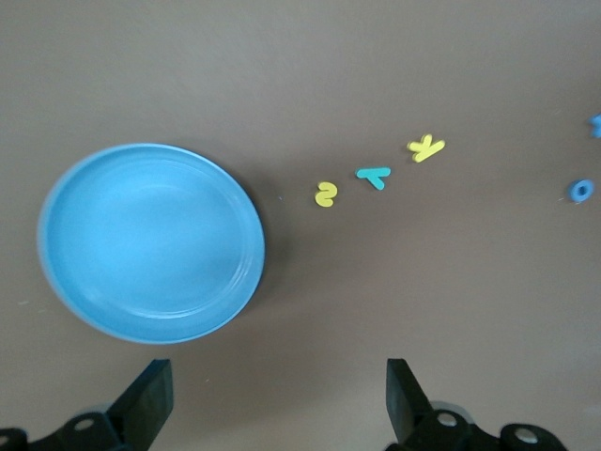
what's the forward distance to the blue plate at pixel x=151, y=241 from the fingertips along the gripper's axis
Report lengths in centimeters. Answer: 18.8 centimeters
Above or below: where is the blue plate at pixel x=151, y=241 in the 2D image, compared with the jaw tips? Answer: Above
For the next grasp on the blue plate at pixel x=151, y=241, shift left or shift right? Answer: Left
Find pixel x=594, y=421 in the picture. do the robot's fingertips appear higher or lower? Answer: Higher
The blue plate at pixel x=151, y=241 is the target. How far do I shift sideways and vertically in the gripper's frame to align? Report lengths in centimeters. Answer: 13.6 centimeters to the left, then 3.4 centimeters up
